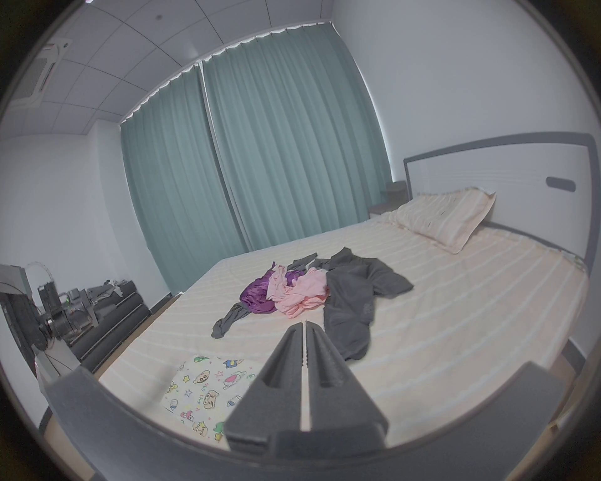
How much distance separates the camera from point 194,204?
169.3 cm

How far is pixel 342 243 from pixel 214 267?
1135 millimetres

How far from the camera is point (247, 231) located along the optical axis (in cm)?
175.3

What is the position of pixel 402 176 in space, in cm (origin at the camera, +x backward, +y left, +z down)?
(-138.5, -101.6, -64.3)

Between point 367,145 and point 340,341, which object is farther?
point 367,145

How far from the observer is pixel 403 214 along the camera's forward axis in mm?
980

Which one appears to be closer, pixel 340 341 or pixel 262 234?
pixel 340 341

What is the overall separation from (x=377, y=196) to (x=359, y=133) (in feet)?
2.356

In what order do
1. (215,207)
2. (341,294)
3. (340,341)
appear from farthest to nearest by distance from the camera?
(215,207) → (341,294) → (340,341)

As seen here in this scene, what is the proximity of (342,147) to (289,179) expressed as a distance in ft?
2.139

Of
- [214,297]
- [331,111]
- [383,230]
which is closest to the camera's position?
[214,297]

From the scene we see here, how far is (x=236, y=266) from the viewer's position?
126.2 centimetres

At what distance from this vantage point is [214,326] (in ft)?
1.743

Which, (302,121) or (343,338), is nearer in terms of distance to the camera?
(343,338)

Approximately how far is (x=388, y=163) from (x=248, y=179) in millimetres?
1531

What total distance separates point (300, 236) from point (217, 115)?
166.3cm

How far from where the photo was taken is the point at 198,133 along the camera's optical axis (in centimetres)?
143.6

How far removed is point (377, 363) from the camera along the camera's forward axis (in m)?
0.285

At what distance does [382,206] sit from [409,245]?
107.4 centimetres

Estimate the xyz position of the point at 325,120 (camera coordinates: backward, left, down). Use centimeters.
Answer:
(-141.2, -25.8, -123.2)

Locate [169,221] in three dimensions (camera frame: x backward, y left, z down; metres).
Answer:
(-1.749, 1.705, -0.257)

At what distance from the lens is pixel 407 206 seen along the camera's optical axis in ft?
3.446

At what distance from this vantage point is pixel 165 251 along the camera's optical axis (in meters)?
1.870
